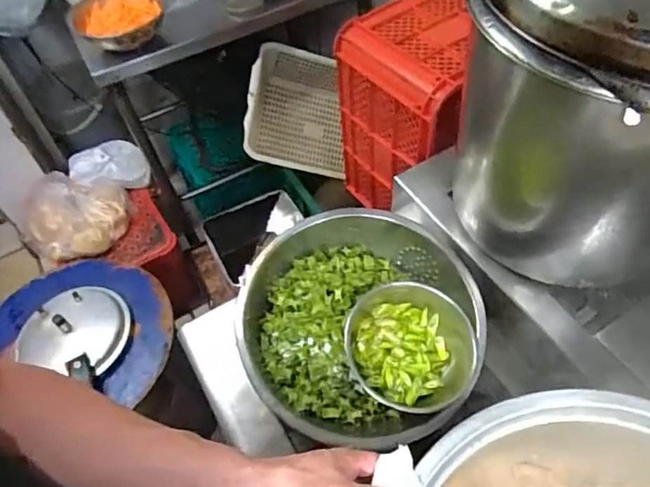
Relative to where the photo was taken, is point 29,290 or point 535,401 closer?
point 535,401

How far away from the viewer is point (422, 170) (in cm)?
87.5

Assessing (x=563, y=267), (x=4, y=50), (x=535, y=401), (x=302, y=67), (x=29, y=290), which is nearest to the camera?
(x=535, y=401)

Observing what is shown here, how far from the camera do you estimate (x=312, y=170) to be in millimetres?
1422

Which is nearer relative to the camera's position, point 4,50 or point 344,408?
point 344,408

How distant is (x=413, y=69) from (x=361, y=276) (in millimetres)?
431

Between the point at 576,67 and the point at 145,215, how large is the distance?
139.0 centimetres

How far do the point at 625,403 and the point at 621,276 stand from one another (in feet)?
0.69

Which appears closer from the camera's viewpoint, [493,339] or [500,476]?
[500,476]

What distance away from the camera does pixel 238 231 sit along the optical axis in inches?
54.68

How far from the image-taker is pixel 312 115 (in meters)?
1.53

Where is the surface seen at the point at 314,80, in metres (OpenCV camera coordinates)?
(-0.029, -0.465, 1.480)

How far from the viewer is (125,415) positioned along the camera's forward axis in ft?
1.48

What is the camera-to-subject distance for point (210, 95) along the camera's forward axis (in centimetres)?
171.8

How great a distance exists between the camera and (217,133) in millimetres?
1833

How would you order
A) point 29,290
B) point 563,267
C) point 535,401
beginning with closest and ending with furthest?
point 535,401 < point 563,267 < point 29,290

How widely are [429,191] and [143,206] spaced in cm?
106.2

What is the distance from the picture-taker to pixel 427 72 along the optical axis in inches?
36.56

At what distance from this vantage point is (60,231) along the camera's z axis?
1.48 m

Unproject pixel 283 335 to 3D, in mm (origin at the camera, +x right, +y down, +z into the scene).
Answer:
(-57, 127, 715)

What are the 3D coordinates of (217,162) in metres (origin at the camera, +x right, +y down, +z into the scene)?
(-0.394, -0.299, 1.914)

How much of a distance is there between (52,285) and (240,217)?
1.620 ft

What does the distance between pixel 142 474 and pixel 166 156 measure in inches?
62.90
